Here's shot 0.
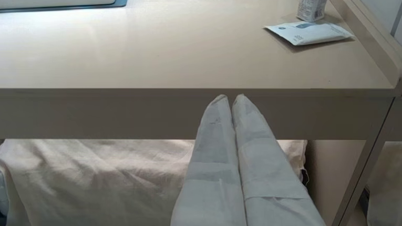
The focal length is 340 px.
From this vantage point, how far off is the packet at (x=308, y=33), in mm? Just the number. 586
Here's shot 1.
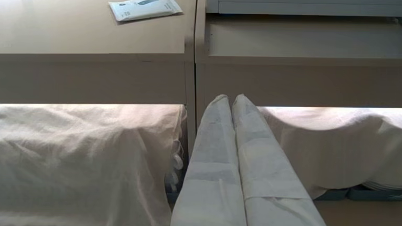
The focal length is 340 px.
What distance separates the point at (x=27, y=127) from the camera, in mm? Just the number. 859
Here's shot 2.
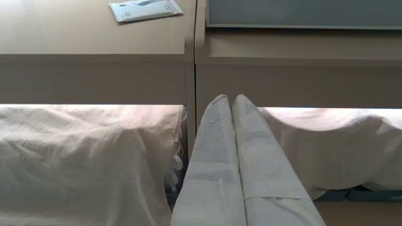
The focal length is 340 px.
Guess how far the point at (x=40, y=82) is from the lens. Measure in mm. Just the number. 561
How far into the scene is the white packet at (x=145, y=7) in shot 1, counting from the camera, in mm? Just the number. 646
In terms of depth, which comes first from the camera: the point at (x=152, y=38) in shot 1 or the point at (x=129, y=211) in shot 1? point at (x=152, y=38) in shot 1
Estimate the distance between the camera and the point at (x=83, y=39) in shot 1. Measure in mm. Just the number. 560
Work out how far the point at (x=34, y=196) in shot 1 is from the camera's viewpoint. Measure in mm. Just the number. 862
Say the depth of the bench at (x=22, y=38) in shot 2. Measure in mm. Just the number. 568
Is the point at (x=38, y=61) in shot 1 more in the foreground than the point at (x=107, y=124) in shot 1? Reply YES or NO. YES
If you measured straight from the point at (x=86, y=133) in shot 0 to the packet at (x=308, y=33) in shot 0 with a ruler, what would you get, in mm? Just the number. 399
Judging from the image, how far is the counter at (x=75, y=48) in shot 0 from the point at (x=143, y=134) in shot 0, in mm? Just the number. 186
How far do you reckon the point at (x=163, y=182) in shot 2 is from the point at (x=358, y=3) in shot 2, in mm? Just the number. 579
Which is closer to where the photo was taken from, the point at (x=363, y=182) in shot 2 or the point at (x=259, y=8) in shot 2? point at (x=259, y=8) in shot 2
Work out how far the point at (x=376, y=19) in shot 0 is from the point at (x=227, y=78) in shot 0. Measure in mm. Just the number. 295
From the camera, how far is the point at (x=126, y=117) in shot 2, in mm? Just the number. 829
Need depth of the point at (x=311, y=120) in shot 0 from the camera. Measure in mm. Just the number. 503
